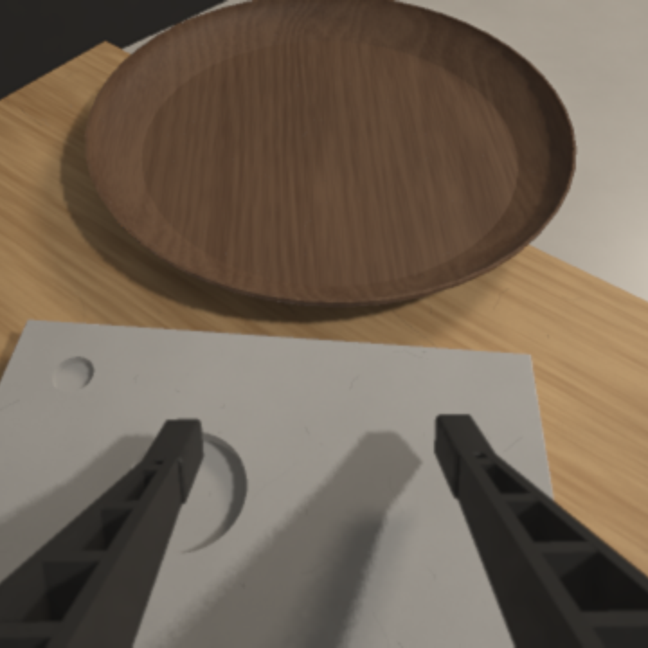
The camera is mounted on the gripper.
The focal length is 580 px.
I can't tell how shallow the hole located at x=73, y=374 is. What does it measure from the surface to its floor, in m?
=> about 0.003 metres
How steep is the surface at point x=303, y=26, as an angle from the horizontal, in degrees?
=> about 30 degrees
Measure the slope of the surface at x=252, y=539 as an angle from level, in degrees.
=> about 0 degrees
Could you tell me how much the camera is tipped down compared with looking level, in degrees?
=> about 55 degrees
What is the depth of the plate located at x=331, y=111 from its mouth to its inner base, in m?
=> about 0.014 metres
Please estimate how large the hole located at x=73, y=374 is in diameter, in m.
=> about 0.012 metres
